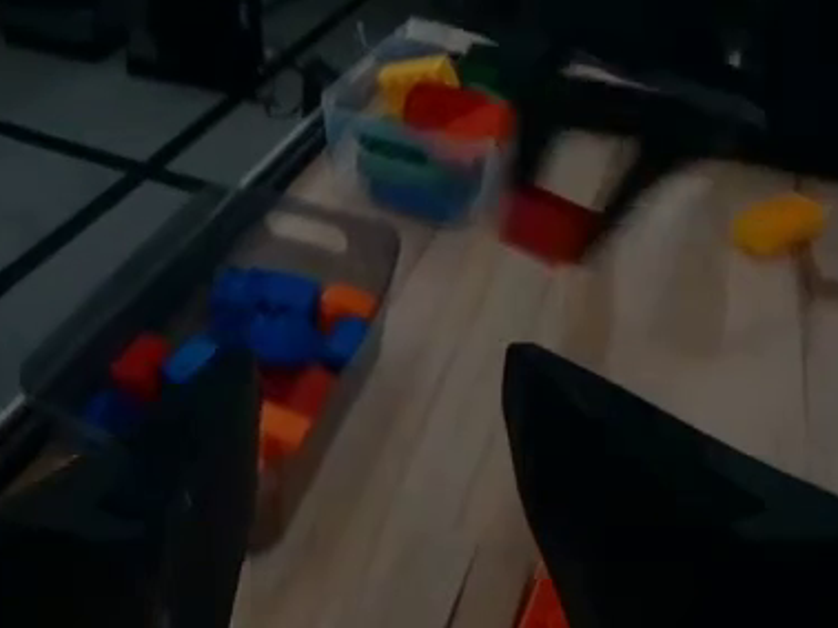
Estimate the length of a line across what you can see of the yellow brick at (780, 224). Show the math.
Real size ≈ 7.5 cm
Edge pixels: (734, 243), (823, 207)
Size in pixels = √((823 - 734)² + (243 - 207)²) = 96 px
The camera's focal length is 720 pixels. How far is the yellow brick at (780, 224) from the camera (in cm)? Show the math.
Depth = focal length × real size / size in pixels = 720 × 7.5 / 96 = 56.2 cm
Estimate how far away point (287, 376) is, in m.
0.403
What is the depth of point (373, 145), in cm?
54.5
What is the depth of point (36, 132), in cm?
231.0
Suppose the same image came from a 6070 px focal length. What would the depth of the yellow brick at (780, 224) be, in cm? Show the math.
Depth = focal length × real size / size in pixels = 6070 × 7.5 / 96 = 474.2 cm
